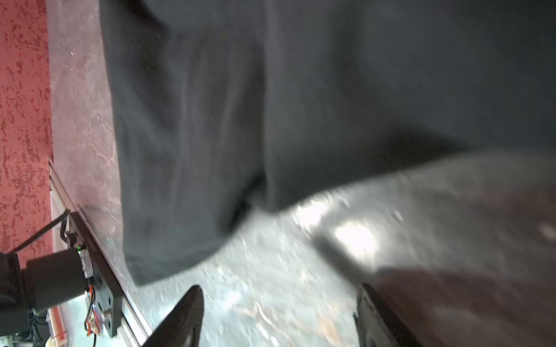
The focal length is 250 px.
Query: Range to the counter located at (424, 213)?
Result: 8.2 centimeters.
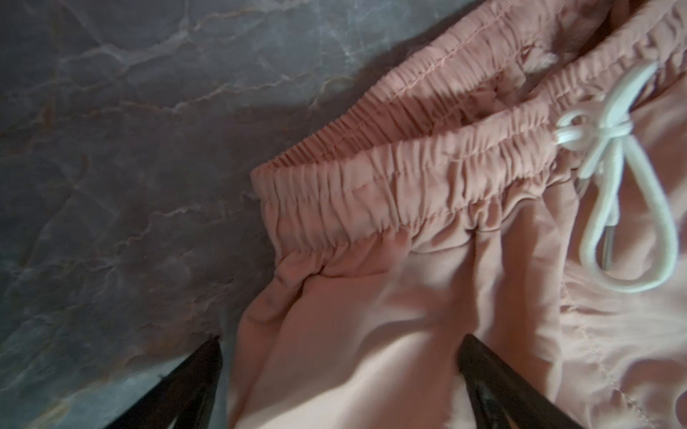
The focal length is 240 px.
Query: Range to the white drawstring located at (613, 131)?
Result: 9.9 centimeters.
